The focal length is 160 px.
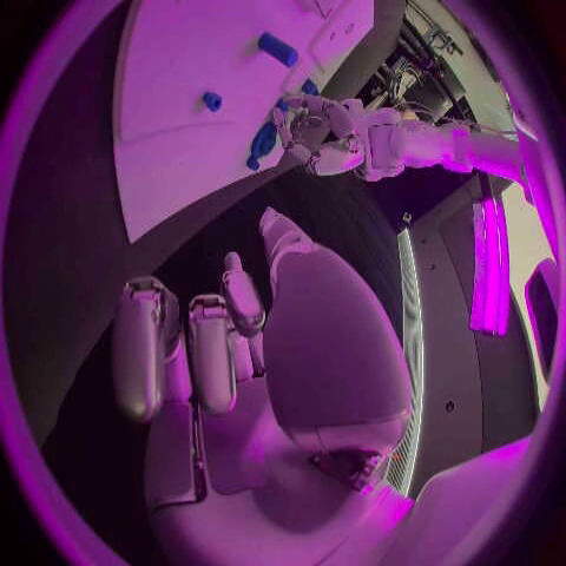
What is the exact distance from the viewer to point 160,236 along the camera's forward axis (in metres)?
0.211

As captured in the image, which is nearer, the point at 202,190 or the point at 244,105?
the point at 244,105

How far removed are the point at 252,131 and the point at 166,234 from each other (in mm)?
193

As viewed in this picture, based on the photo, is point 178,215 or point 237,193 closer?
point 178,215

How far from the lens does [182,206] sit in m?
0.197

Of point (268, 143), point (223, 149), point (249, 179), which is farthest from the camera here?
point (249, 179)

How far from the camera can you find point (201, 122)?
0.396ft

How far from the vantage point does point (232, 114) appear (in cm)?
14.8

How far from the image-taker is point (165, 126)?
0.295ft

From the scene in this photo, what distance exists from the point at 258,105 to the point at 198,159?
0.346 feet

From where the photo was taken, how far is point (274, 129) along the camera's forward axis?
0.777 ft

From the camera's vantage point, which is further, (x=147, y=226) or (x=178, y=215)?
(x=178, y=215)

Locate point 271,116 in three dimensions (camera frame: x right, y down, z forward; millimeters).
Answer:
(-11, -225, 213)

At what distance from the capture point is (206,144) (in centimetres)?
15.4

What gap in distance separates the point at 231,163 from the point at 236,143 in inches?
1.37

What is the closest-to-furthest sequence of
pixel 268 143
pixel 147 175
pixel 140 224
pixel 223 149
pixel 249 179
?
pixel 147 175
pixel 140 224
pixel 223 149
pixel 268 143
pixel 249 179

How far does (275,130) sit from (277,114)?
0.032m

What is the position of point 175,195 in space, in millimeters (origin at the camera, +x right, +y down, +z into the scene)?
(-132, -90, 168)

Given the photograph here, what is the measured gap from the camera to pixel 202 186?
0.684 ft

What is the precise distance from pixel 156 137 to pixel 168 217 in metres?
0.107

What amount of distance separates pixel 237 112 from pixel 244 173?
14.8 cm

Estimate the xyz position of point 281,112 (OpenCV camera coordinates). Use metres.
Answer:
(0.005, -0.223, 0.205)

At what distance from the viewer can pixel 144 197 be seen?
0.125m
